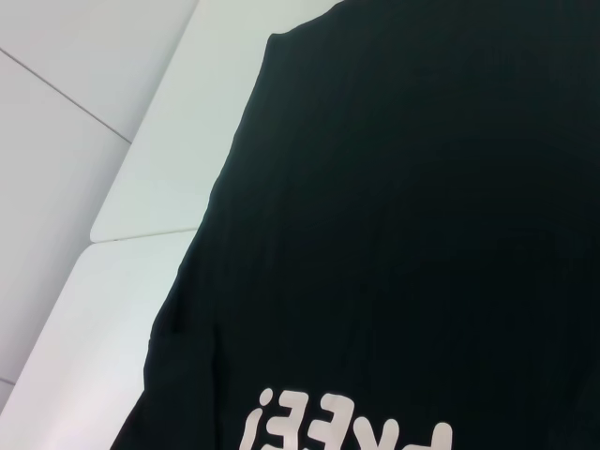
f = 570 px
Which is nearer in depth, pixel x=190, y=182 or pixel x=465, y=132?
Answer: That's pixel x=465, y=132.
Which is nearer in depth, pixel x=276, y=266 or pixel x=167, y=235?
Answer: That's pixel x=276, y=266.
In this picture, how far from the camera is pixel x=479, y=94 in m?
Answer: It's roughly 0.444 m from the lens.
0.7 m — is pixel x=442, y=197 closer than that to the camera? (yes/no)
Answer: yes
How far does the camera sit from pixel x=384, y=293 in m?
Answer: Estimated at 0.406 m.
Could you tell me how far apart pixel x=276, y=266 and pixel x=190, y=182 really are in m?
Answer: Around 0.231 m.
